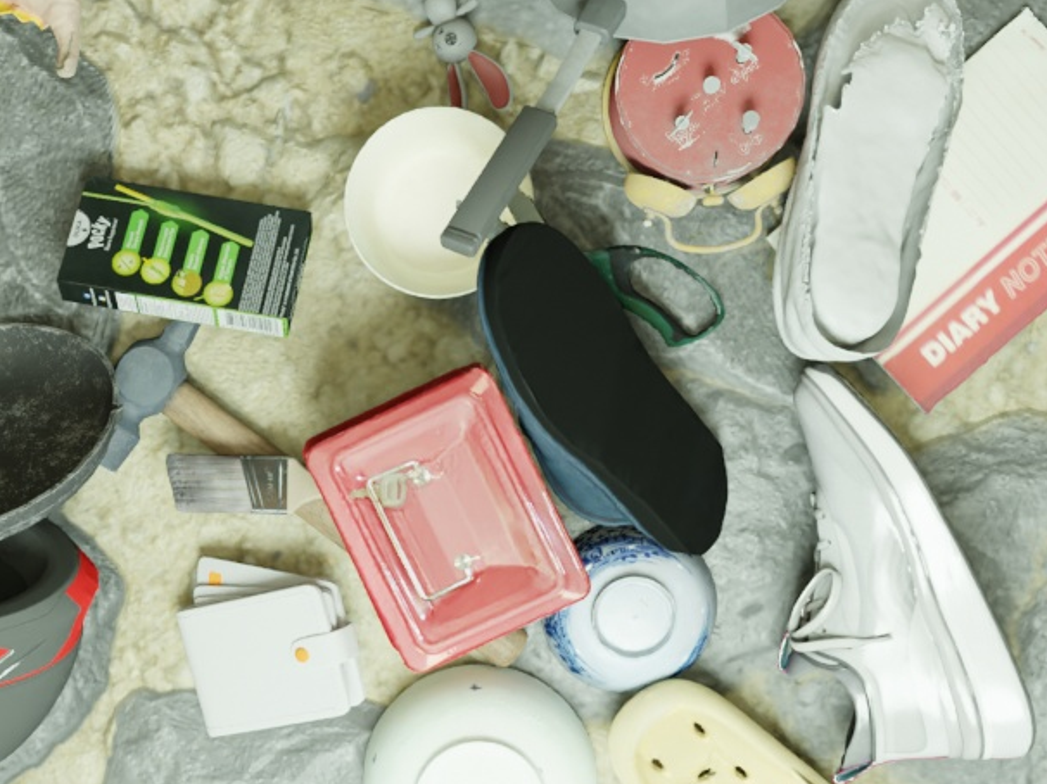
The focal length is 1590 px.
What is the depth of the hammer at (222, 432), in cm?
102.9
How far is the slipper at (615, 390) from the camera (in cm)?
94.5
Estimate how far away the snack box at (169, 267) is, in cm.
101.1
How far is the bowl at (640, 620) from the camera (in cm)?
100.8
